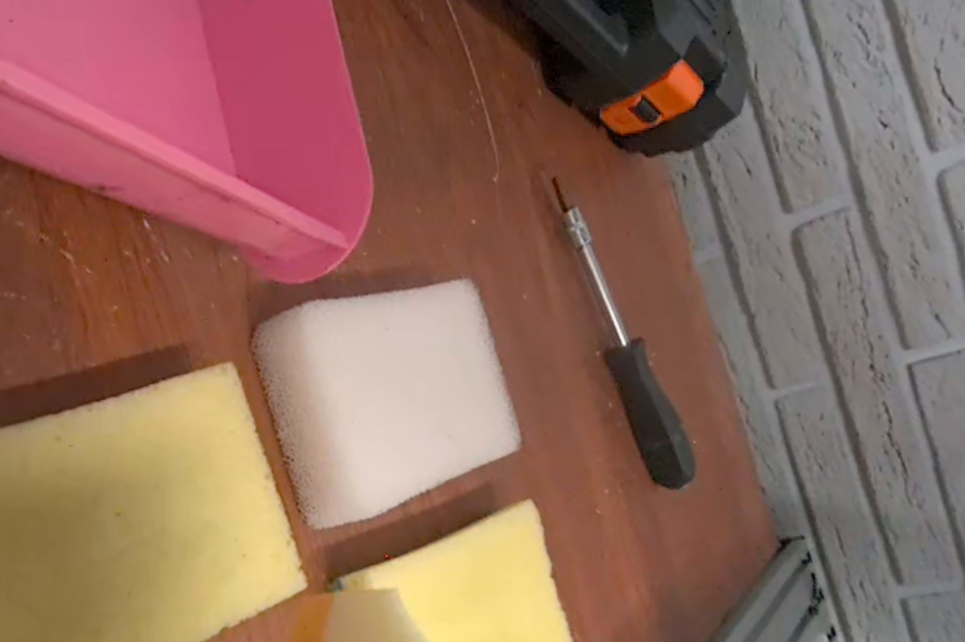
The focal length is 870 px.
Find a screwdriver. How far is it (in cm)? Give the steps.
Location: (654, 420)
Opposite edges: (575, 207), (680, 488)
Span in the image = √((680 - 575)² + (488 - 207)²) = 300 px
Real span ≈ 16.2 cm
Distance = focal length × real span / span in the image = 870 × 16.2 / 300 = 47.0 cm
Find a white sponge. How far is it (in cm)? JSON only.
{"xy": [378, 366], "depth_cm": 30.9}
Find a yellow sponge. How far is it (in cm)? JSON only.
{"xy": [51, 549], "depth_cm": 21.3}
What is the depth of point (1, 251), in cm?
23.9
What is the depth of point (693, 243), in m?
0.685
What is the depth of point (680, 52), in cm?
48.2
